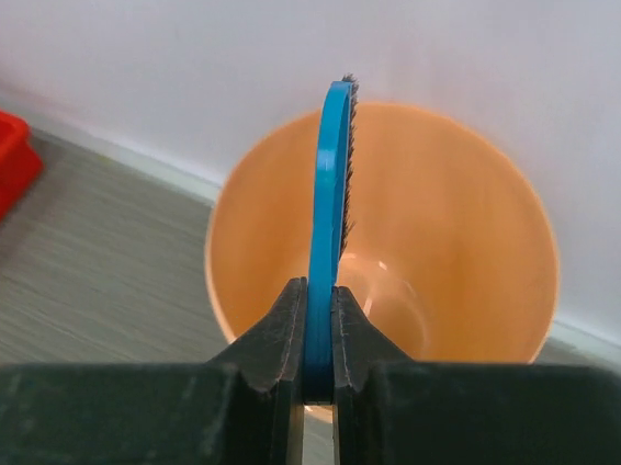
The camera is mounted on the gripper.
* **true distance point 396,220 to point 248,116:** 187 mm.
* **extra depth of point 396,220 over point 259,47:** 100 mm.
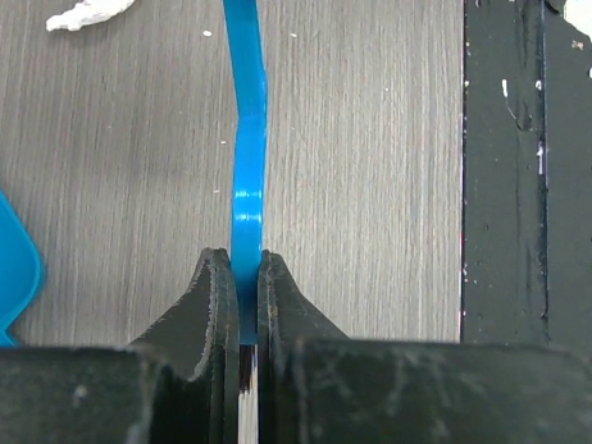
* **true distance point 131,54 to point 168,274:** 155 mm.
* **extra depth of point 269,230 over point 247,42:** 209 mm.
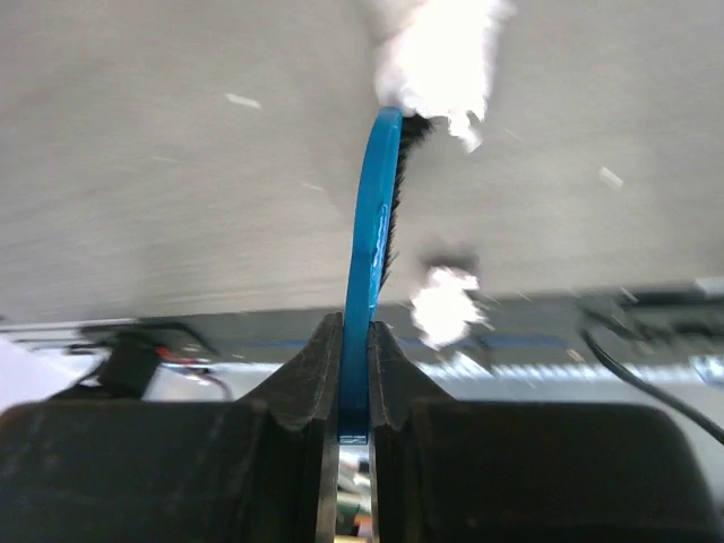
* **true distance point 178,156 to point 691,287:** 326 mm.
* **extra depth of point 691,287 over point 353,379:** 155 mm.
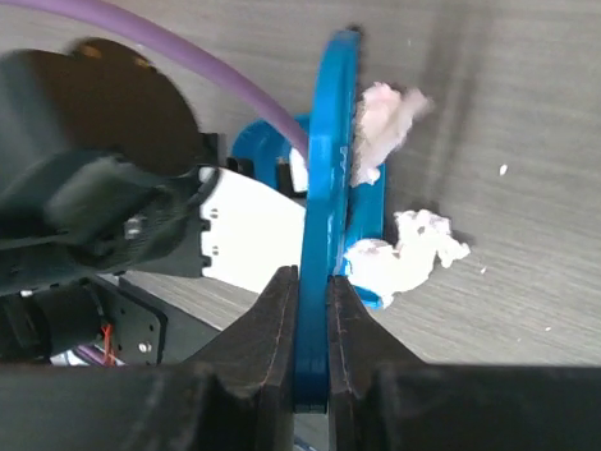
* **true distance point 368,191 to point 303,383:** 216 mm.
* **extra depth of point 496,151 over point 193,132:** 98 mm.
